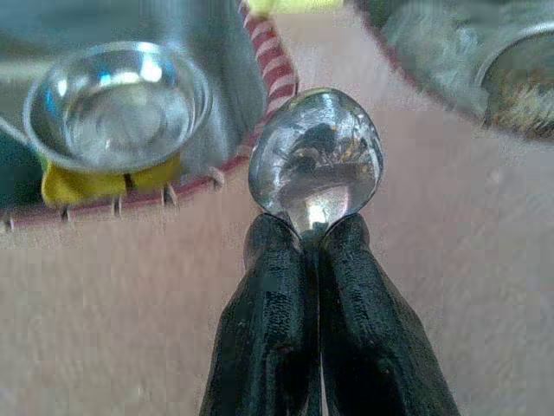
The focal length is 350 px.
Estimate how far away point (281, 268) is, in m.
0.069
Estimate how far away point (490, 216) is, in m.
0.155
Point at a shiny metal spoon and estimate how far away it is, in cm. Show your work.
Position in the image: (317, 161)
Edge pixels: (278, 215), (360, 106)
Size in pixels = sqrt((360 - 278)^2 + (215 - 106)^2) = 136 px
Actual size: about 4.2 cm
Depth = focal length * actual size / size in pixels = 350 * 4.2 / 136 = 10.8 cm
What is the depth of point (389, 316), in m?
0.060
